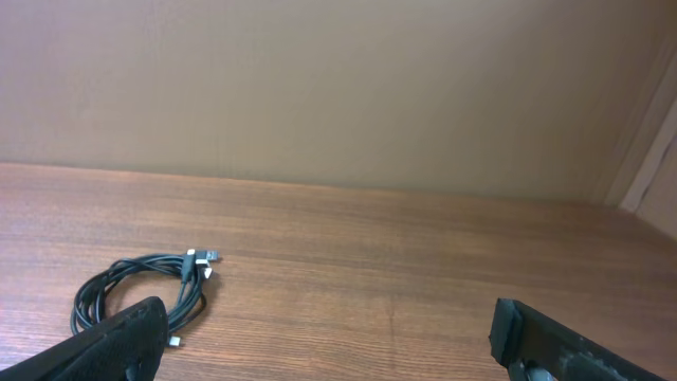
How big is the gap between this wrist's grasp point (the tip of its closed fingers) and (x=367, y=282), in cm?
32.1

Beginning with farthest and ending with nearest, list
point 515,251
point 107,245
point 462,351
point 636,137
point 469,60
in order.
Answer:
point 636,137
point 469,60
point 515,251
point 107,245
point 462,351

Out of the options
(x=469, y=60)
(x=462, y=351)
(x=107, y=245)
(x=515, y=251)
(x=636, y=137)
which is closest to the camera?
(x=462, y=351)

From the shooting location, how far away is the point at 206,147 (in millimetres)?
635

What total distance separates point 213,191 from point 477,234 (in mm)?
439

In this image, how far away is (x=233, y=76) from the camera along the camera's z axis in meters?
0.580

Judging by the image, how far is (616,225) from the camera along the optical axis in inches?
22.93

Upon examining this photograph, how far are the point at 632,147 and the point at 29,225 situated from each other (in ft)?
3.177

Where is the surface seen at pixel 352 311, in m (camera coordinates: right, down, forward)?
(0.019, 0.128, 0.360)

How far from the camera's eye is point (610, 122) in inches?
23.41

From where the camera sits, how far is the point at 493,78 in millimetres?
571

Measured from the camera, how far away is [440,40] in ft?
1.801

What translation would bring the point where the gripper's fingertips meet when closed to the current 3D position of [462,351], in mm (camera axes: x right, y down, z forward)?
(121, 118, 227)

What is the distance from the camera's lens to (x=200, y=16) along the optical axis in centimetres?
54.2

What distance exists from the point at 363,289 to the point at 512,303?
31.5 cm

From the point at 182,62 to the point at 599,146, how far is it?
74.7 cm

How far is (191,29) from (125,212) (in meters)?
0.307

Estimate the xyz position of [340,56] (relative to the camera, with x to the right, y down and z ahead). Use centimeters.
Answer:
(0.8, -21.8, 56.3)

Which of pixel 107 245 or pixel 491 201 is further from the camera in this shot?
pixel 491 201

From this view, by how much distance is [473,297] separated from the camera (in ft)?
1.288

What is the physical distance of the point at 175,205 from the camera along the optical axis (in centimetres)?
53.7

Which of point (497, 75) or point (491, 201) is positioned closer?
point (497, 75)

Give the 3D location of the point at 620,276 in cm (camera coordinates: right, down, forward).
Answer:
(37.8, 11.5, 45.0)

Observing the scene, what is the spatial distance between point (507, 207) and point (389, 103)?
284 millimetres

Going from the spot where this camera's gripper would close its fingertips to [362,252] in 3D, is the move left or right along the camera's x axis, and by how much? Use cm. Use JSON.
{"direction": "right", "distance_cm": 3.6}

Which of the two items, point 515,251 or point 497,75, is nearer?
point 515,251

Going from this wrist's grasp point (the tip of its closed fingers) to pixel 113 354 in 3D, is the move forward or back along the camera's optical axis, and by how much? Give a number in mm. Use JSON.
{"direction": "back", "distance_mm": 23}
